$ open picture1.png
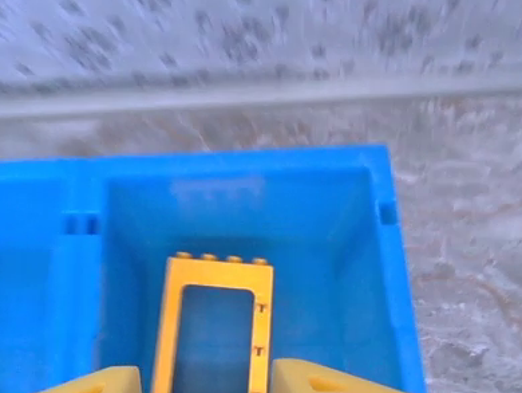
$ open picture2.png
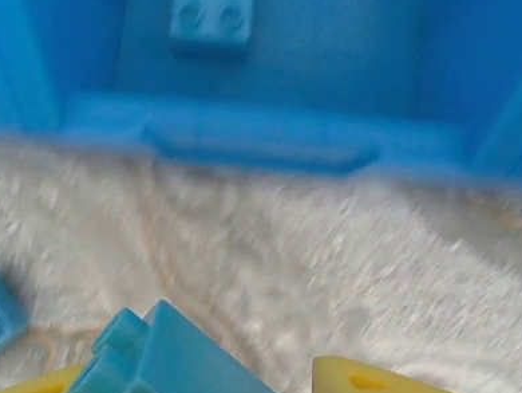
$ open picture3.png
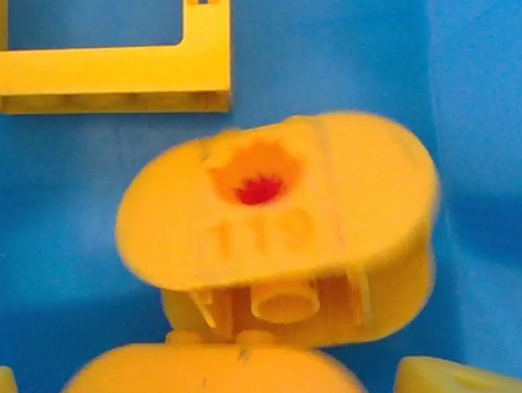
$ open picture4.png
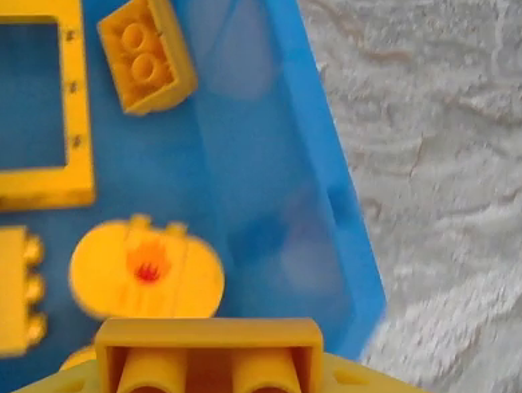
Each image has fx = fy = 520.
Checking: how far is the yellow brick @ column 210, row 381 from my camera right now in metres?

0.075 m.

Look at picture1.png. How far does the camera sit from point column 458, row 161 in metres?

0.391 m.

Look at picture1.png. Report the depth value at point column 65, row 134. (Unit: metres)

0.394 m.

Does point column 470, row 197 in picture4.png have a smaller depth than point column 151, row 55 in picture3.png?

Nope.

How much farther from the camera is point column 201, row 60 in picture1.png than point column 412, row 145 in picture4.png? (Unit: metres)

0.102 m.

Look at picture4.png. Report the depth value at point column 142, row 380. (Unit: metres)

0.067 m.

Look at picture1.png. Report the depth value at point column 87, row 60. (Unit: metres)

0.388 m.

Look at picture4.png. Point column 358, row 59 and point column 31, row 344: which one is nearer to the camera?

Point column 31, row 344.

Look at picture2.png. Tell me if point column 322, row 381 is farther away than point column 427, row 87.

Nope.

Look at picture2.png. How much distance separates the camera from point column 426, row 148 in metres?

0.168 m.

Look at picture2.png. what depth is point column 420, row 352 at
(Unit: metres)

0.216 m.

